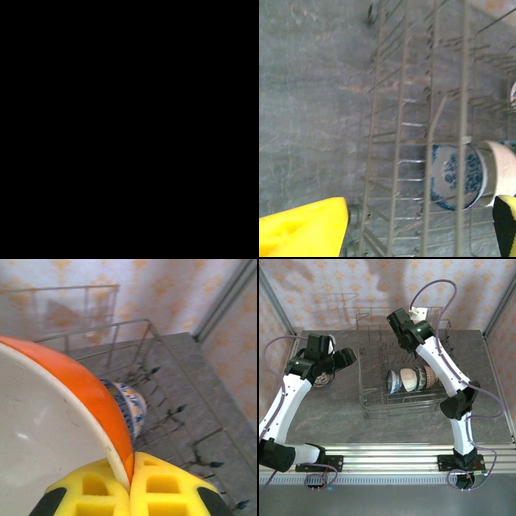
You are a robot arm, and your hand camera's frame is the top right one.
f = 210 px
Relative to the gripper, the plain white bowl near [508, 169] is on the right.
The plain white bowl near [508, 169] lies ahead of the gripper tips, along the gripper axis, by 20 centimetres.
